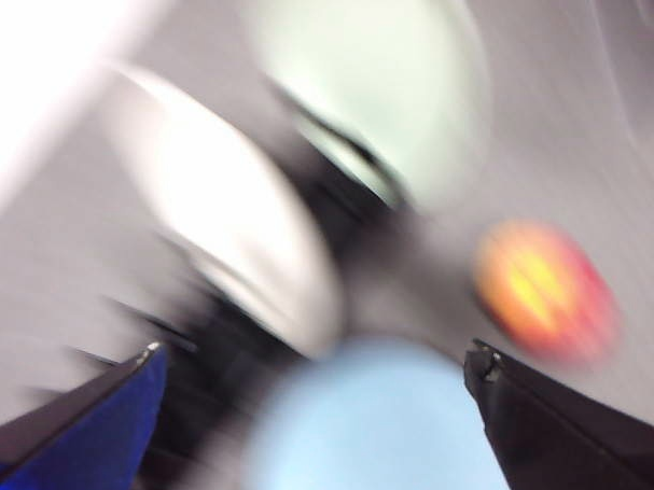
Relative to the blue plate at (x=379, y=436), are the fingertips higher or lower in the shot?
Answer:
higher
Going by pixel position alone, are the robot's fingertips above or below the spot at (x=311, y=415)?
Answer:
above
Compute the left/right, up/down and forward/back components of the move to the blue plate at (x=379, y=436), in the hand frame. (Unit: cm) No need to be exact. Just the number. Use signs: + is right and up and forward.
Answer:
5, -17, 17
